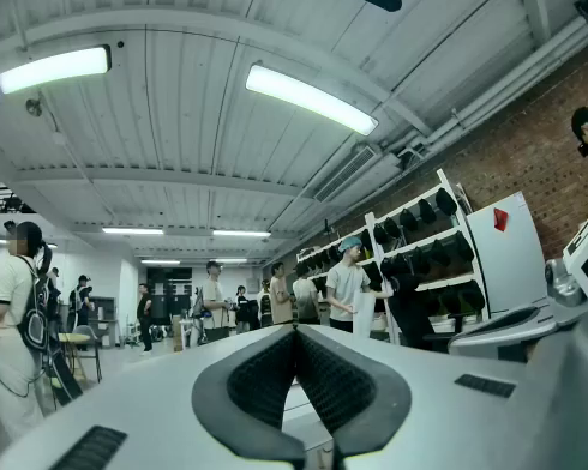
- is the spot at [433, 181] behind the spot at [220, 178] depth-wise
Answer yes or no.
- No
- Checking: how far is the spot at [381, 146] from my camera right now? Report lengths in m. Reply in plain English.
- About 2.37 meters.
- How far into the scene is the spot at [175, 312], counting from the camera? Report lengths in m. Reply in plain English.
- Around 4.79 meters.
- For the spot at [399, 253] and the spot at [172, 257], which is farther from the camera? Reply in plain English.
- The spot at [172, 257], by depth.
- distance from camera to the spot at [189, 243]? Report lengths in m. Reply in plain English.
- Looks like 5.08 meters.
